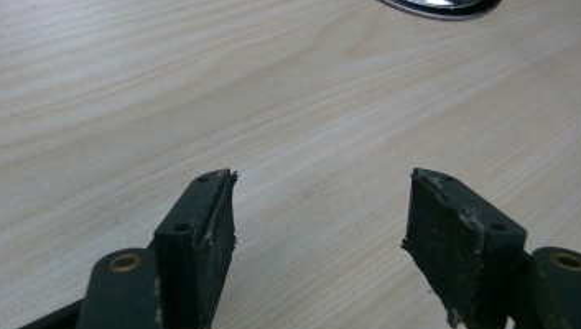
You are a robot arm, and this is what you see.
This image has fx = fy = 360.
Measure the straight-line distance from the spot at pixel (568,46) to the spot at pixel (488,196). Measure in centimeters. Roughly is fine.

16

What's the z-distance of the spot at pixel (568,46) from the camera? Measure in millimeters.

248

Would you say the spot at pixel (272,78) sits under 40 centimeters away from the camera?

Yes

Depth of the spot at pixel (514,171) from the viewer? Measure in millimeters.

185

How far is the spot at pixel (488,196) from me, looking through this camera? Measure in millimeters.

175

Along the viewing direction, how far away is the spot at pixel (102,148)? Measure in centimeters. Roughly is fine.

15

